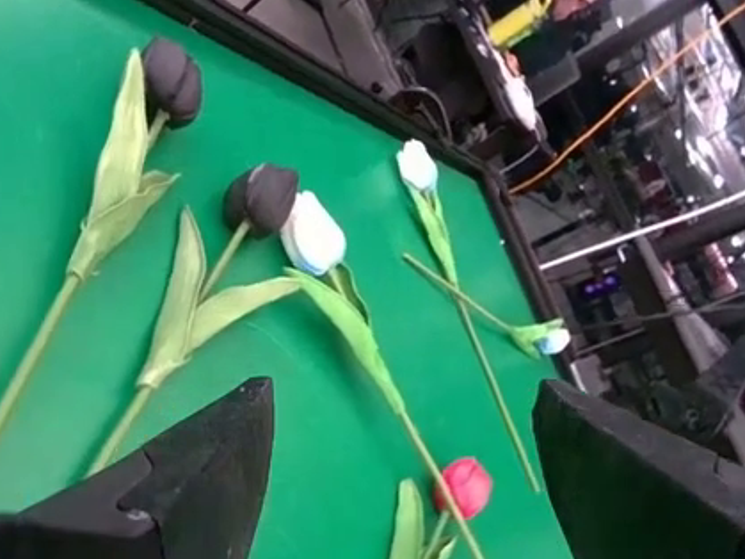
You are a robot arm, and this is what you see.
<question>Would the tool's pointing direction hit within 40 mm of the green stem @ <244, 226>? Write 1 for yes and 0 for no.</question>
<answer>0</answer>
<question>Sideways and up-down adjustment to point the claw at the red flower @ <464, 474> in millimetres?</question>
<answer>right 70, down 164</answer>
<question>For alignment with the green leaf @ <240, 299>, would you move the gripper left or right?</question>
<answer>left</answer>
<question>Determine if the end effector, advanced 83 mm along its pointing direction, would still be short of the green stem @ <244, 226>. Write 1 for yes and 0 for no.</question>
<answer>1</answer>
<question>I want to know how far the red flower @ <464, 474> is from the camera. [millimetres] Leave out the unit.</question>
<answer>354</answer>
